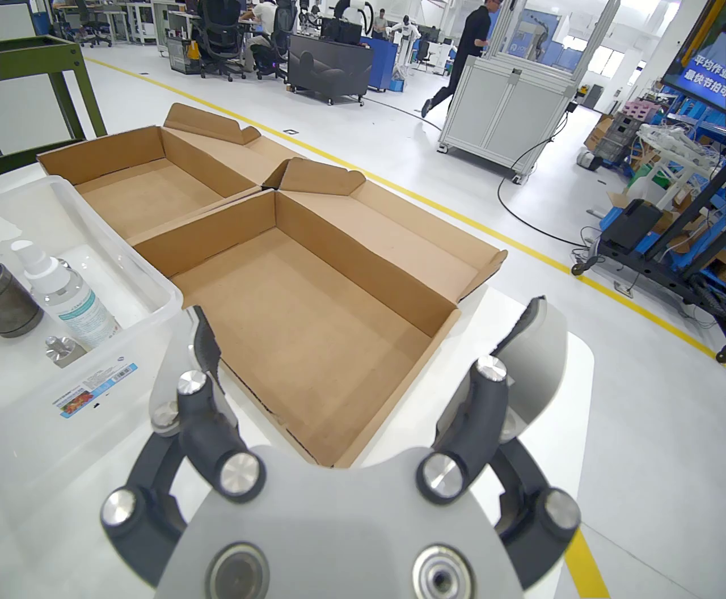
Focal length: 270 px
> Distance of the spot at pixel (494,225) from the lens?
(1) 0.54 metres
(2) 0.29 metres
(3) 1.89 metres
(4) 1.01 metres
3
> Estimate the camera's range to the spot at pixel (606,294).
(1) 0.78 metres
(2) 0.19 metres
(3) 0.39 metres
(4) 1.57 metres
4
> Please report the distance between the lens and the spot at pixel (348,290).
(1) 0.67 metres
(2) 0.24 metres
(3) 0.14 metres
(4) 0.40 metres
4
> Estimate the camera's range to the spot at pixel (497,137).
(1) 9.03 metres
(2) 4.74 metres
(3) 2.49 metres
3
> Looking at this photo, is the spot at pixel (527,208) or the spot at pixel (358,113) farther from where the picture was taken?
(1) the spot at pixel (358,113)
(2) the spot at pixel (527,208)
1
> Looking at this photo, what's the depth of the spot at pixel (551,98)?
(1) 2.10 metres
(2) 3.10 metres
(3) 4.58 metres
1
